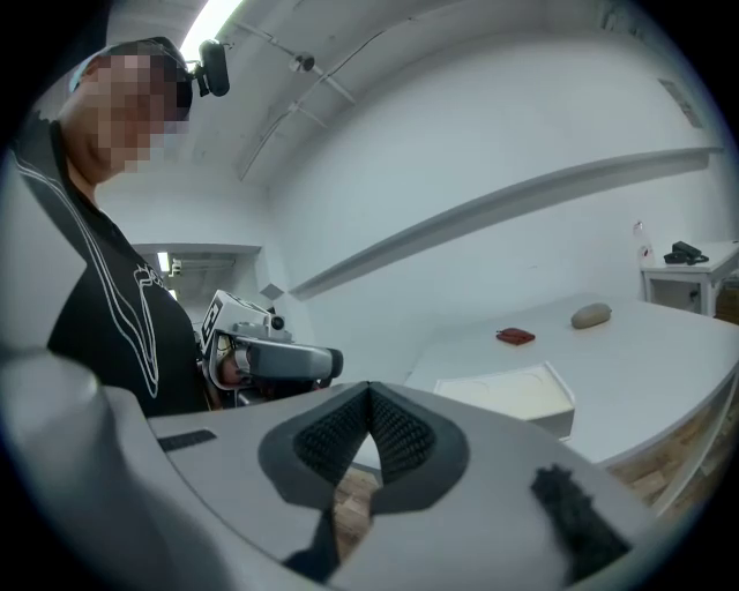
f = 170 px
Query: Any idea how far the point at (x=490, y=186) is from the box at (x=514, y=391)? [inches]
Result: 42.1 inches.
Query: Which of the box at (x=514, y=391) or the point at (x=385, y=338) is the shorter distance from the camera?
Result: The box at (x=514, y=391).
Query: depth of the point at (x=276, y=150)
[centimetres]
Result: 152.5 centimetres.
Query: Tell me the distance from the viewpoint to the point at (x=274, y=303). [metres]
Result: 2.058 metres.
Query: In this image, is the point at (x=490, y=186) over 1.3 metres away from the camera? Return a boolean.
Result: False
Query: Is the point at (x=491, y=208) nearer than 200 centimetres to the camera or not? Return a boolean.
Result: True
